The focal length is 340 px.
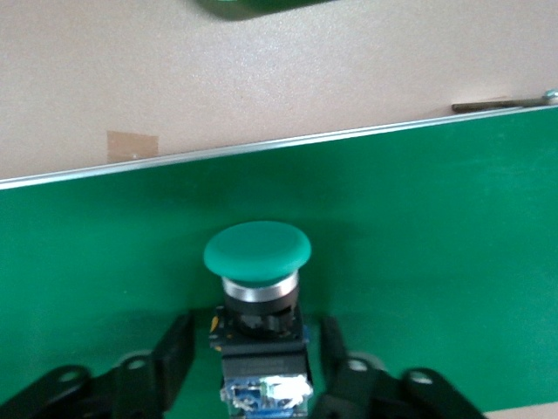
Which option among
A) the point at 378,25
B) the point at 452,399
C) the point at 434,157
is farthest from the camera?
the point at 378,25

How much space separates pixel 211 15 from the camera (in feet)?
0.586

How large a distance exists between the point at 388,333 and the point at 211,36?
0.580ft

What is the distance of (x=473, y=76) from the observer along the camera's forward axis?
19.2 cm

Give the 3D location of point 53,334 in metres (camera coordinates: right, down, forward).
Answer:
(-0.101, 0.055, 0.148)

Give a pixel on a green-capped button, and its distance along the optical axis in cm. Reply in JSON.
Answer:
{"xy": [257, 245], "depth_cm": 12.3}

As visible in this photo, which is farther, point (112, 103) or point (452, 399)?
point (112, 103)

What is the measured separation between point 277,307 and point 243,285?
0.59 inches

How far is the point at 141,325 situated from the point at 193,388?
0.132ft

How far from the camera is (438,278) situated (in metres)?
0.149

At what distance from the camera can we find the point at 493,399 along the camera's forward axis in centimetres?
17.0

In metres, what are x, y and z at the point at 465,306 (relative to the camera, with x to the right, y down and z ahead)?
(0.085, 0.044, 0.154)

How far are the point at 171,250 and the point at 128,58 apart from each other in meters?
0.116

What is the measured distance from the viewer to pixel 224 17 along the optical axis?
17.9cm

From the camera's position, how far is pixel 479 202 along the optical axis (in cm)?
14.0

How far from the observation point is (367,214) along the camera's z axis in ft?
0.457

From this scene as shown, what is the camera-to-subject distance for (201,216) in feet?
0.447

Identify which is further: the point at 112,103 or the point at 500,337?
the point at 112,103
